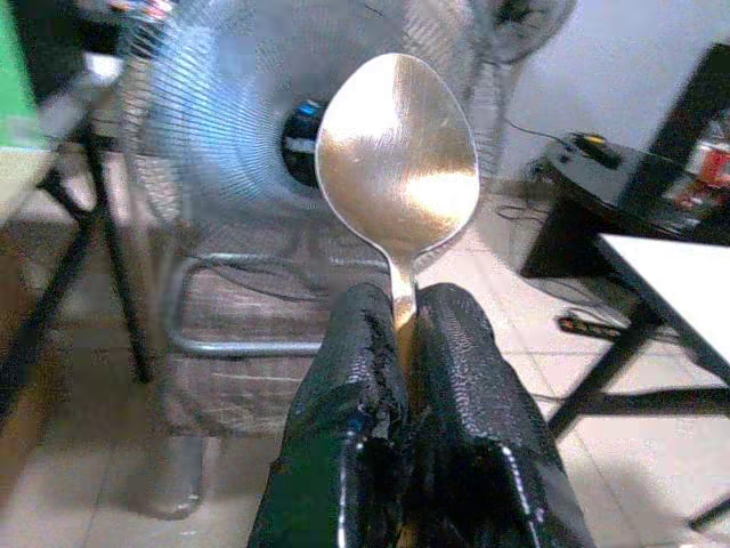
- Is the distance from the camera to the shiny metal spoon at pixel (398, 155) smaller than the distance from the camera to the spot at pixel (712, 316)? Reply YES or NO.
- YES
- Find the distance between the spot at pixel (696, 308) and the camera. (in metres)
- about 0.406 m
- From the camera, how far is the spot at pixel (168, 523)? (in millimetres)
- about 811 mm
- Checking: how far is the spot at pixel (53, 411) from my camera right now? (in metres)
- about 0.909 m
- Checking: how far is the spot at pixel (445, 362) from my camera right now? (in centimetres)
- about 6.9 cm
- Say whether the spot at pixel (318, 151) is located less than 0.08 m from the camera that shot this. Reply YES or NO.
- NO
